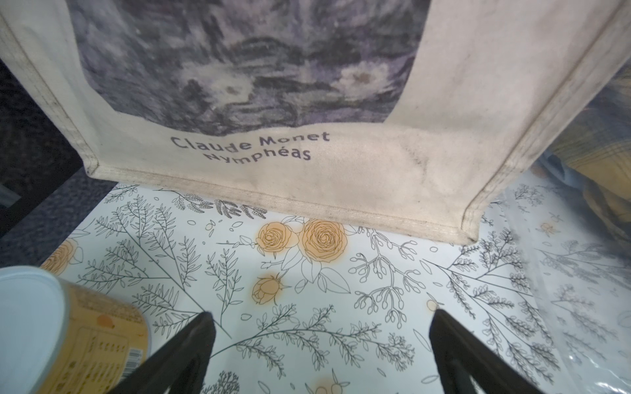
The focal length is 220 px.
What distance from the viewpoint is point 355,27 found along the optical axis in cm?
7.7

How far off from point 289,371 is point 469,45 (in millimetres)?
179

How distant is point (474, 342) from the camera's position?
0.07 m

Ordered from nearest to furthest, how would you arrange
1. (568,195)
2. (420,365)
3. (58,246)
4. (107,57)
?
(107,57)
(420,365)
(58,246)
(568,195)

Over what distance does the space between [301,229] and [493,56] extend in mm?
152

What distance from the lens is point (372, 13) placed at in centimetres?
7.4

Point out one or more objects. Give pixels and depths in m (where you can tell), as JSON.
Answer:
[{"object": "can", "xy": [50, 334]}, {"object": "cream canvas tote", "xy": [341, 163], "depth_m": 0.150}]

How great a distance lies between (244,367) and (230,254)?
0.234 feet

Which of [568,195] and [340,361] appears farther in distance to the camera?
[568,195]

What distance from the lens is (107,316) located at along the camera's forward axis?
11.5 cm

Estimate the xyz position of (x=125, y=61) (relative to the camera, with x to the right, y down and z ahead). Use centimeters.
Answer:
(-8.8, -5.7, 10.0)

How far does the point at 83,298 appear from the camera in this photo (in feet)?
0.35

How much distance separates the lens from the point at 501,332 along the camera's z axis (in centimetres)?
14.5

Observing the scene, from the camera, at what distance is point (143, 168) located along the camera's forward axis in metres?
0.19

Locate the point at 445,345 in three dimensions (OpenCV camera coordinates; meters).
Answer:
(0.048, 0.053, 0.083)

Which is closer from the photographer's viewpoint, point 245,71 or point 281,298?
point 245,71

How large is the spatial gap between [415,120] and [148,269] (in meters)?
0.20

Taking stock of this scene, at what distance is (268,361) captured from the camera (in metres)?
0.13
